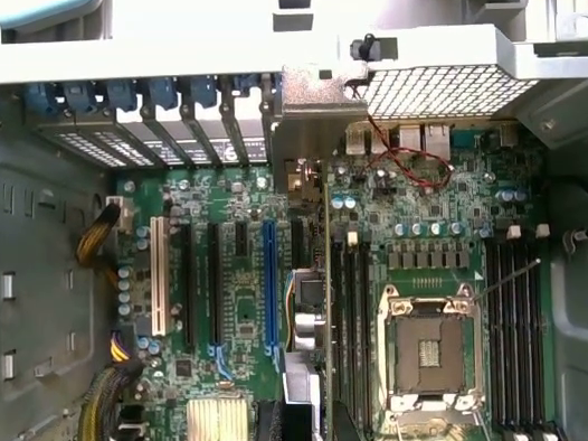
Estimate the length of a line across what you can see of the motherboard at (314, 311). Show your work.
Actual span ~ 32.2 cm
Opposite edges: (116, 315), (549, 307)
Apparent span = sqrt((549 - 116)**2 + (315 - 307)**2) = 433 px
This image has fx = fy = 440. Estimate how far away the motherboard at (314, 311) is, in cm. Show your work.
Depth = focal length * actual span / apparent span = 440 * 32.2 / 433 = 32.7 cm
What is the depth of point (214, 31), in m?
0.357
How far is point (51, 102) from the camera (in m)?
0.218
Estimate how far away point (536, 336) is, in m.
0.317
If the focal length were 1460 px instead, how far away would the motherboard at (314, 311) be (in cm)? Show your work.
Depth = focal length * actual span / apparent span = 1460 * 32.2 / 433 = 108.6 cm
